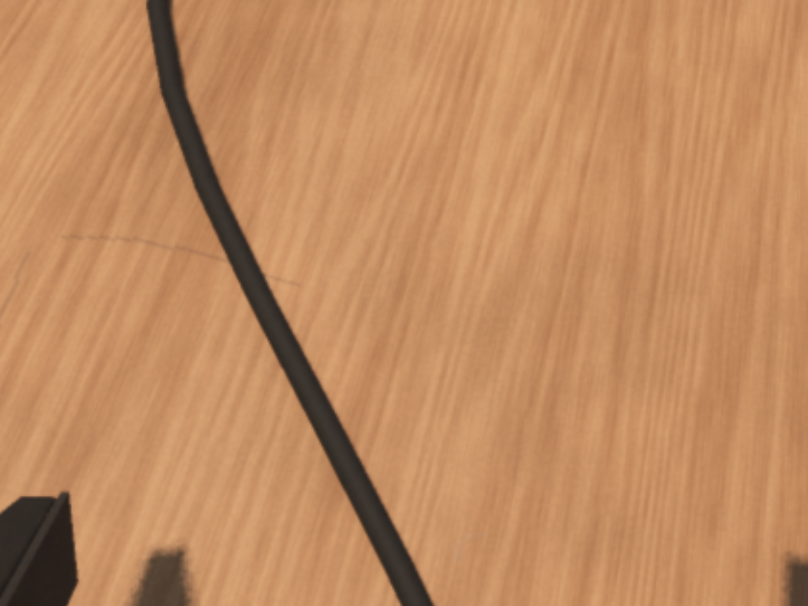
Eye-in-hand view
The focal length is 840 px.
<question>Need depth of the spot at [660, 22] from the camera.</question>
<answer>0.183 m</answer>
<question>Relative to the hand, does the spot at [660, 22] fall on the left or right?</question>
<answer>right</answer>
